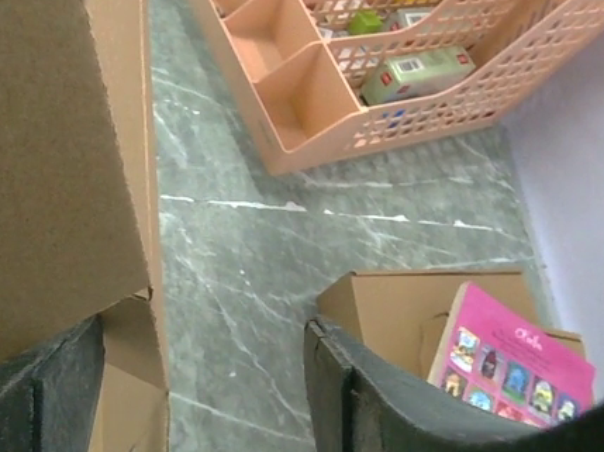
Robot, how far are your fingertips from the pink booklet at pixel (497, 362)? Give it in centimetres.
34.4 centimetres

